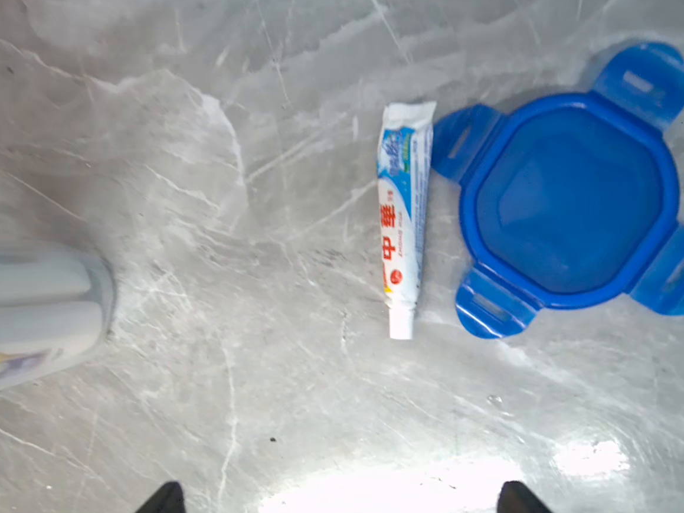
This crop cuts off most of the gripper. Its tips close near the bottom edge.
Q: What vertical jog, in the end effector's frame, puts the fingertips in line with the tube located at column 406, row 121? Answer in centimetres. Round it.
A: It's 6 centimetres up.
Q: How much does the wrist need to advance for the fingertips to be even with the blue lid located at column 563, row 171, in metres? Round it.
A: Around 0.11 metres forward.
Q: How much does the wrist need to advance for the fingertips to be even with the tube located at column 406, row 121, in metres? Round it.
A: Around 0.14 metres forward.
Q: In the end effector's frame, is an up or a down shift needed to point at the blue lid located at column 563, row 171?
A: It's up.
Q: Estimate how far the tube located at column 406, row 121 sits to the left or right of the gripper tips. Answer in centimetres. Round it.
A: 3 centimetres to the right or so.
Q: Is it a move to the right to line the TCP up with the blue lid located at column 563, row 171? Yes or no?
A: Yes.
